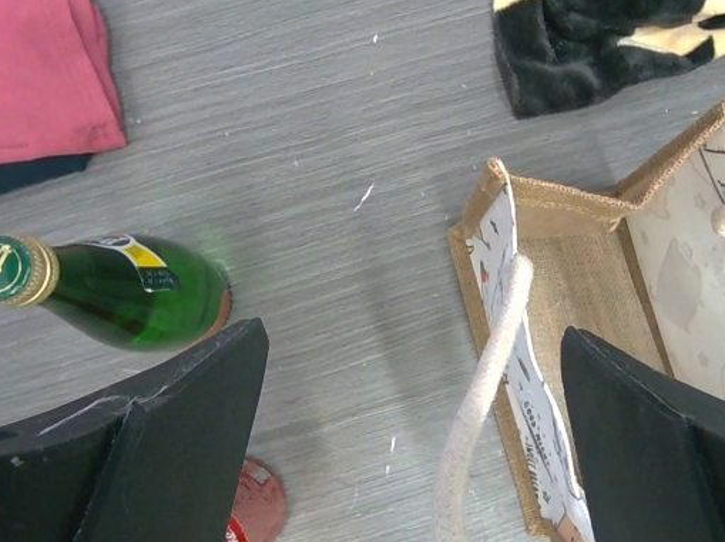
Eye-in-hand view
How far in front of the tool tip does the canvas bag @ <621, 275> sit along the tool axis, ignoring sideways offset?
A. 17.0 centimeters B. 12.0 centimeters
A.
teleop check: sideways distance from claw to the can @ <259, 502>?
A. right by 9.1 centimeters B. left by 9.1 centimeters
B.
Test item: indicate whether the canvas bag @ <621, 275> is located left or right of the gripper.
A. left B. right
B.
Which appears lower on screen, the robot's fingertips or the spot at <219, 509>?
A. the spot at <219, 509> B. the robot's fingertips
A.
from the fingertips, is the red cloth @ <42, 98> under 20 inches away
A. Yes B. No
A.
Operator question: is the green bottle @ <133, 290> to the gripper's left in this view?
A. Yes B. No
A.
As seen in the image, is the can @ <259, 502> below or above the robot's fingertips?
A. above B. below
B.
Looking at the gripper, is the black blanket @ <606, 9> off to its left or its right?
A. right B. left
A.
